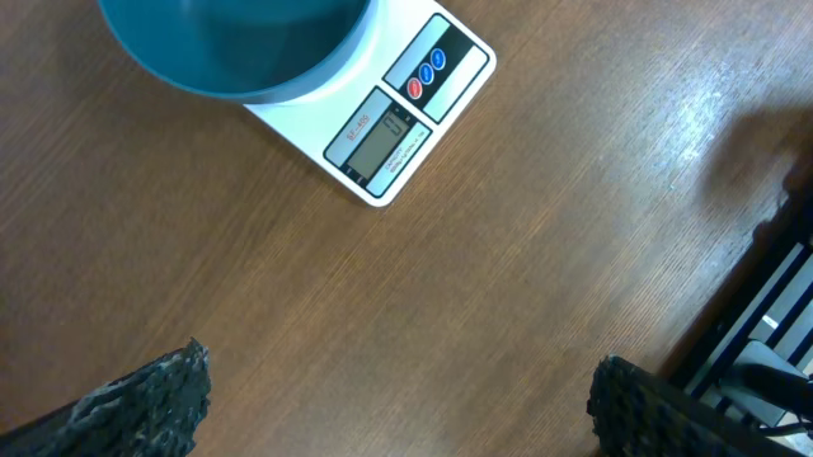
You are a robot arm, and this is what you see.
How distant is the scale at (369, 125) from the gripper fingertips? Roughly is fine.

25 cm.

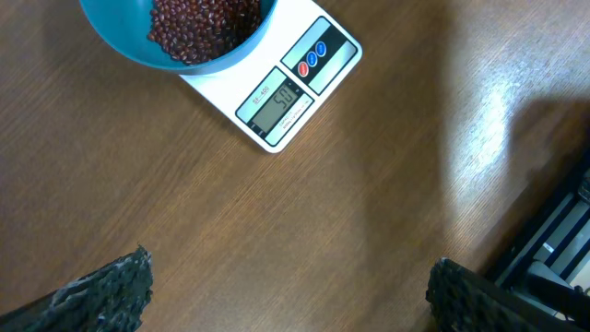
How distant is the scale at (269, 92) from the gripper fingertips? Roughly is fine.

25 cm.

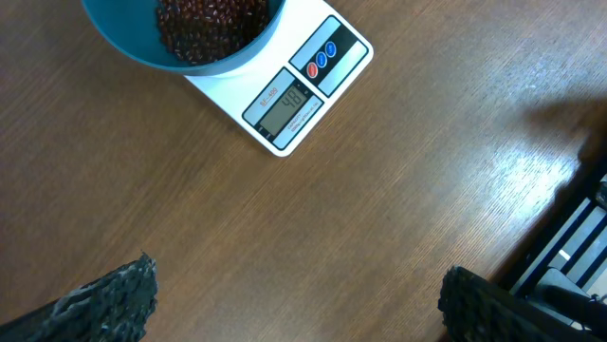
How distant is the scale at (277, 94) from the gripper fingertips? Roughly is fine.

25 cm.

